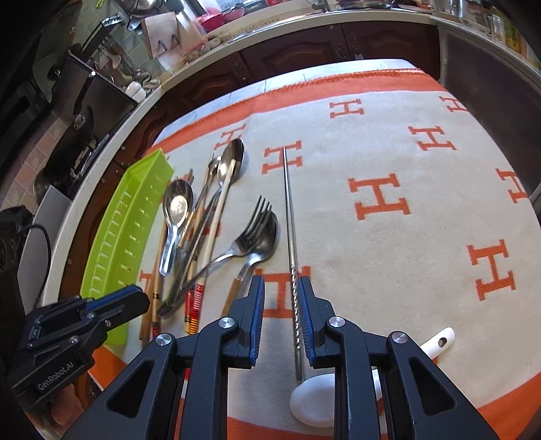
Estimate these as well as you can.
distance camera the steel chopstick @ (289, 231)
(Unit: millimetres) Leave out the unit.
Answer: 184
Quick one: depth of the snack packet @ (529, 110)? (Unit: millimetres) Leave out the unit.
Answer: not in the image
